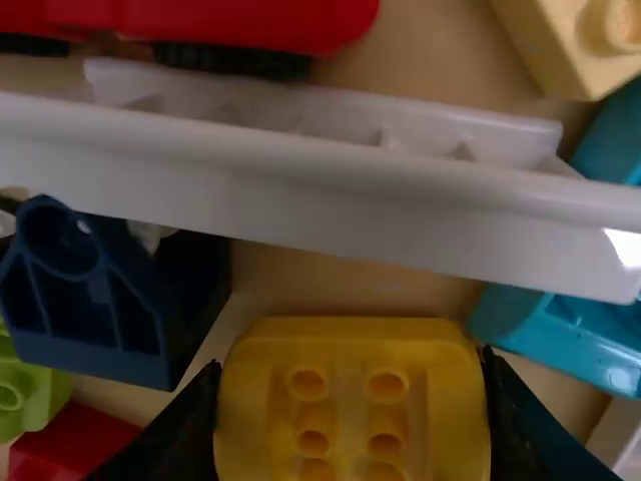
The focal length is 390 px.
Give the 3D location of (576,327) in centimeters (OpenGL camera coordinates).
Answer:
(4.5, -1.5, -7.1)

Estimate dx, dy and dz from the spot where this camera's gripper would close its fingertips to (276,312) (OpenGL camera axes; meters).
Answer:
(-0.014, 0.017, -0.007)

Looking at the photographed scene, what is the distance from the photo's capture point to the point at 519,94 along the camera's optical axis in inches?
3.05

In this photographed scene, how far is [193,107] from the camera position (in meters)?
0.074

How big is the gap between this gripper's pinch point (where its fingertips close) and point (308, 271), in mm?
28

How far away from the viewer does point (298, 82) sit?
0.076 meters

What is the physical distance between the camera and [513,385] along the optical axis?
0.238 ft

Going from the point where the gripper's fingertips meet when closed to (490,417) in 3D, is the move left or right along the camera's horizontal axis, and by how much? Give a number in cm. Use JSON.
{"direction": "right", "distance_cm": 3.0}

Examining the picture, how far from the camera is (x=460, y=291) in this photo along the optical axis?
92mm

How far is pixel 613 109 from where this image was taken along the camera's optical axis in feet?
0.226

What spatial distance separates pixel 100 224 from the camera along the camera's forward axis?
0.062m

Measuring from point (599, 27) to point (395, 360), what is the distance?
63 mm

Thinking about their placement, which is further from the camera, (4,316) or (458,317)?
(458,317)

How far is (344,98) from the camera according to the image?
0.074m

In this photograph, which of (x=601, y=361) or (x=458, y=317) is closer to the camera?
(x=601, y=361)

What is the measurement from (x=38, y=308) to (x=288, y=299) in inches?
2.06

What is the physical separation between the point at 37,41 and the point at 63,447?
4.14 inches

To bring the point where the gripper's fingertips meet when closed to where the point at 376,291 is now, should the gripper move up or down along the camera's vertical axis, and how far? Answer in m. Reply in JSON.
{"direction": "up", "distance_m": 0.023}

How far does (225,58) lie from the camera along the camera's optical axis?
6.6 centimetres

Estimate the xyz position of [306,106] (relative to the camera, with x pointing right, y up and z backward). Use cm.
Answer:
(-0.4, 2.6, -7.5)

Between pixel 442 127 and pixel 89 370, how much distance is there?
8.3cm

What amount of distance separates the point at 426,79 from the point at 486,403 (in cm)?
6.5

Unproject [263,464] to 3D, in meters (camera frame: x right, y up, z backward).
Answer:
(-0.013, -0.044, -0.077)

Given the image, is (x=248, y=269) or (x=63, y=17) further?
(x=248, y=269)

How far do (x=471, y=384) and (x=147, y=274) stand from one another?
2.48 inches
